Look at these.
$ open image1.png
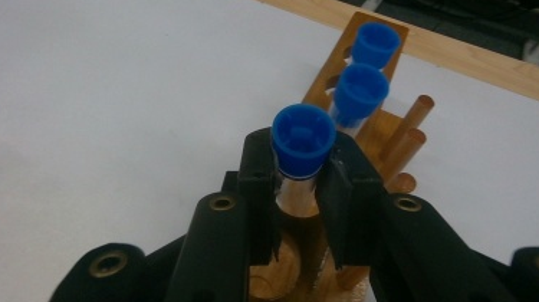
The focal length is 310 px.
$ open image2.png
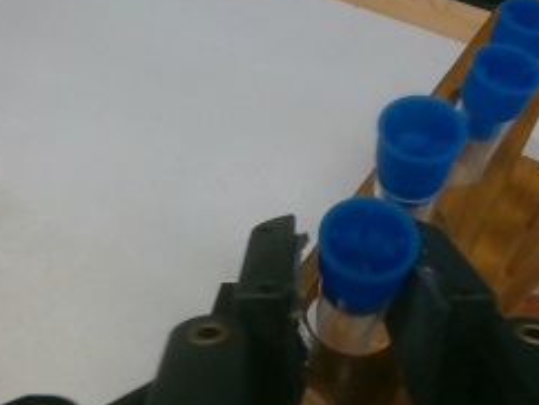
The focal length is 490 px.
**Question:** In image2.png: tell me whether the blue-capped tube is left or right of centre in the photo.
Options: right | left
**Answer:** right

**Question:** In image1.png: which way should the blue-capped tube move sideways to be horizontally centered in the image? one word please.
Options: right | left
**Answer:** left

